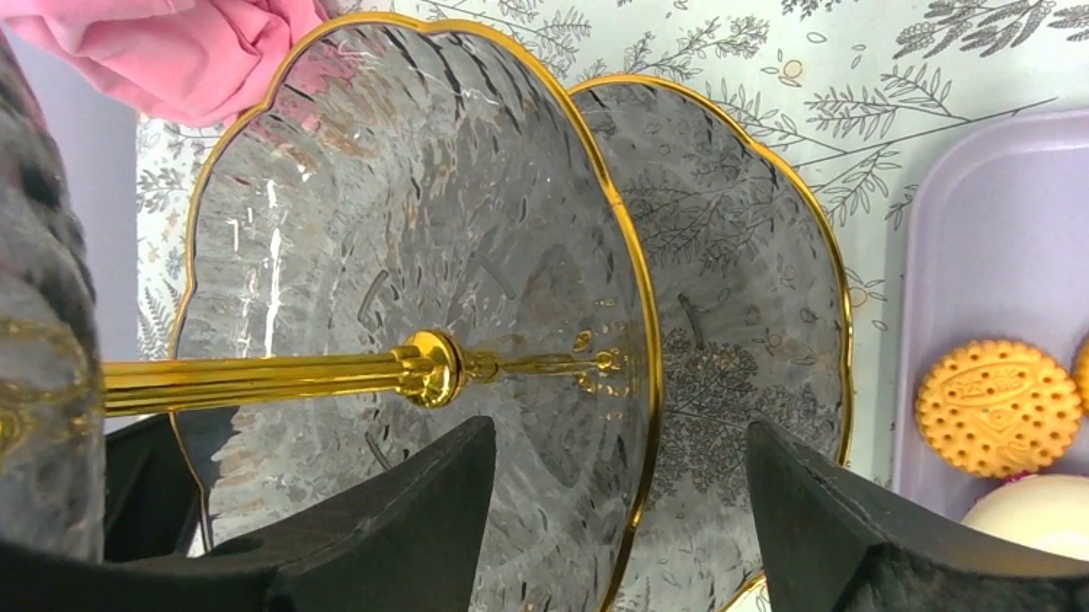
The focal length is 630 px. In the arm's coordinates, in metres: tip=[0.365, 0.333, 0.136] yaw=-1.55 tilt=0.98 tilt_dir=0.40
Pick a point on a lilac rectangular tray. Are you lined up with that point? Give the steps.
Lilac rectangular tray: pixel (1067, 199)
Going straight down, the gripper lands at: (773, 401)
Gap right in the picture ≈ 0.101 m
Gap up in the picture ≈ 0.071 m
Picture right, in the arm's axes = (cos(yaw), sin(yaw)) = (cos(-1.55), sin(-1.55)) = (0.021, -1.000)
Picture up, in the arm's axes = (-sin(yaw), cos(yaw)) = (1.000, 0.021)
Move = gap right * picture right + gap up * picture up = 0.101 * (0.021, -1.000) + 0.071 * (1.000, 0.021) = (0.073, -0.100) m
New position = tip + move = (0.365, 0.333) + (0.073, -0.100) = (0.438, 0.233) m
Distance to move = sqrt(0.073^2 + (-0.100)^2) = 0.124 m
Lined up (within 0.02 m)? 0.124 >= 0.02, so no
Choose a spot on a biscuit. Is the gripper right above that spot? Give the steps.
Biscuit: pixel (999, 413)
Going straight down, the gripper lands at: (773, 401)
Gap right in the picture ≈ 0.081 m
Gap up in the picture ≈ -0.002 m
Picture right, in the arm's axes = (cos(yaw), sin(yaw)) = (cos(-1.55), sin(-1.55)) = (0.021, -1.000)
Picture up, in the arm's axes = (-sin(yaw), cos(yaw)) = (1.000, 0.021)
Move = gap right * picture right + gap up * picture up = 0.081 * (0.021, -1.000) + (-0.002) * (1.000, 0.021) = (0.000, -0.081) m
New position = tip + move = (0.365, 0.333) + (0.000, -0.081) = (0.365, 0.252) m
Distance to move = sqrt(0.000^2 + (-0.081)^2) = 0.081 m
Lined up (within 0.02 m)? 0.081 >= 0.02, so no
